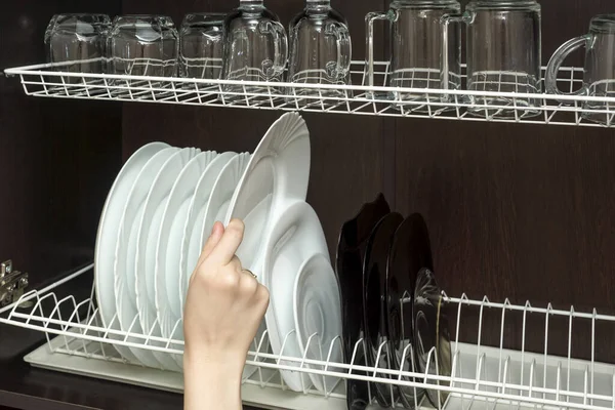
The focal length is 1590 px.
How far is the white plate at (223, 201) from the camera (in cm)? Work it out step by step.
Edge pixels: (239, 153), (198, 252)
Physical span ≈ 13.0 cm
Span in pixels = √((239 − 198)² + (252 − 153)²) = 107 px
Depth = focal length × physical span ÷ span in pixels = 1590 × 13.0 ÷ 107 = 193.2 cm
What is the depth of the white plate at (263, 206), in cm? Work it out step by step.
Edge pixels: (306, 125), (236, 255)
Physical span ≈ 17.9 cm
Span in pixels = √((306 − 236)² + (255 − 125)²) = 148 px
Depth = focal length × physical span ÷ span in pixels = 1590 × 17.9 ÷ 148 = 192.3 cm
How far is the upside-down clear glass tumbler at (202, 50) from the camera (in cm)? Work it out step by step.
Edge pixels: (202, 12), (202, 78)
Physical span ≈ 7.9 cm
Span in pixels = 78 − 12 = 66 px
Depth = focal length × physical span ÷ span in pixels = 1590 × 7.9 ÷ 66 = 190.3 cm
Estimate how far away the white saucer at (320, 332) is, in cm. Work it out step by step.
Edge pixels: (315, 254), (325, 393)
Physical span ≈ 17.0 cm
Span in pixels = √((325 − 315)² + (393 − 254)²) = 139 px
Depth = focal length × physical span ÷ span in pixels = 1590 × 17.0 ÷ 139 = 194.5 cm
